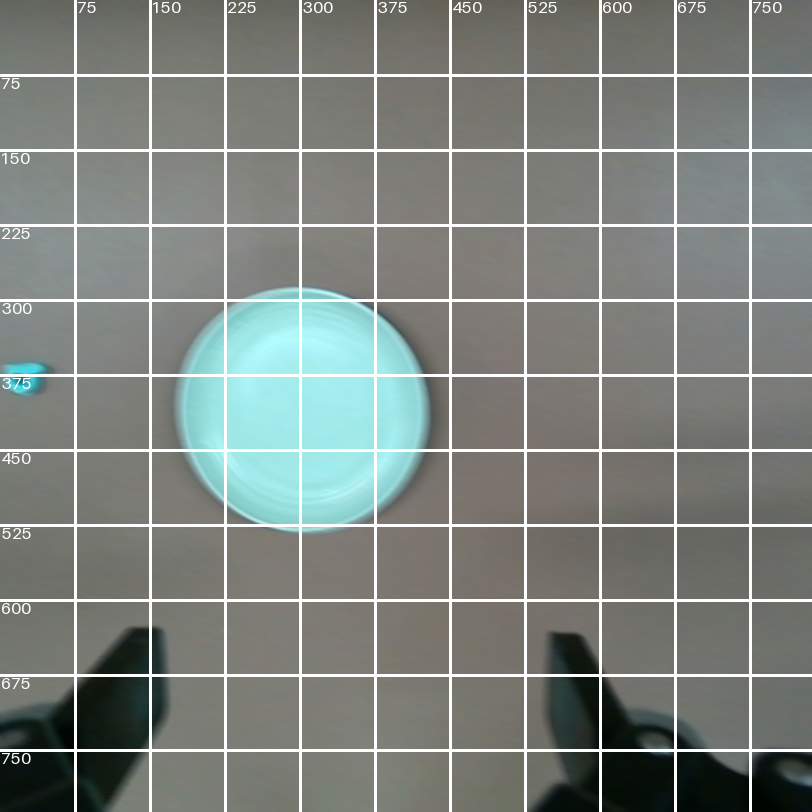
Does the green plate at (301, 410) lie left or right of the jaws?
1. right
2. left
2.
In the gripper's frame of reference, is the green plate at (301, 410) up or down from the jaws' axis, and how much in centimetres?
up 1.4 centimeters
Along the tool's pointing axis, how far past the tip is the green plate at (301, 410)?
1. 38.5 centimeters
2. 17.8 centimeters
1.
